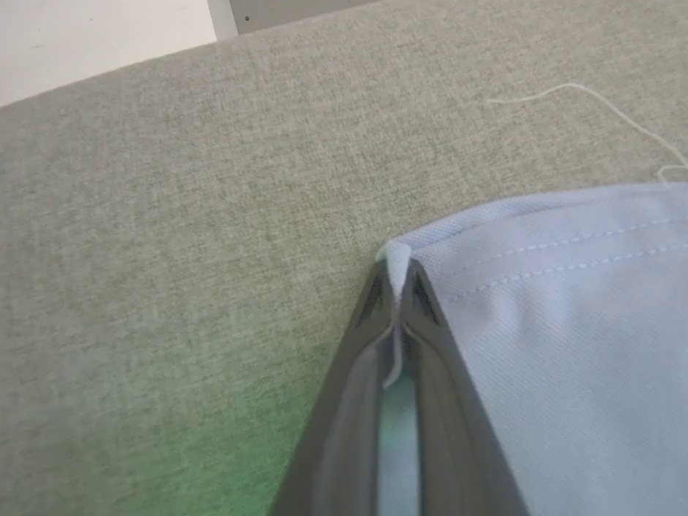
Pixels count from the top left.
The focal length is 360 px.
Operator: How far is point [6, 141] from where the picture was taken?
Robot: 114mm
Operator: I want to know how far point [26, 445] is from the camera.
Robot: 90mm
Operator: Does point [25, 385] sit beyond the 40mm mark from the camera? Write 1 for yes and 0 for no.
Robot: 1
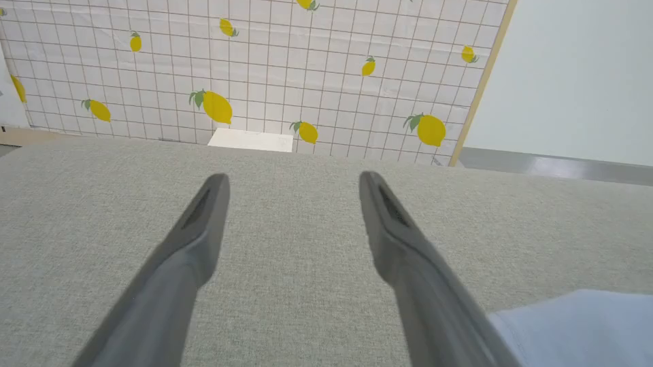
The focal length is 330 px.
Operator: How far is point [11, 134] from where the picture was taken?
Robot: 872mm
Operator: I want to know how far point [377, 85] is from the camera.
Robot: 862mm
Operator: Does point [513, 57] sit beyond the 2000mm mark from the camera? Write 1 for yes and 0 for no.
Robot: 0
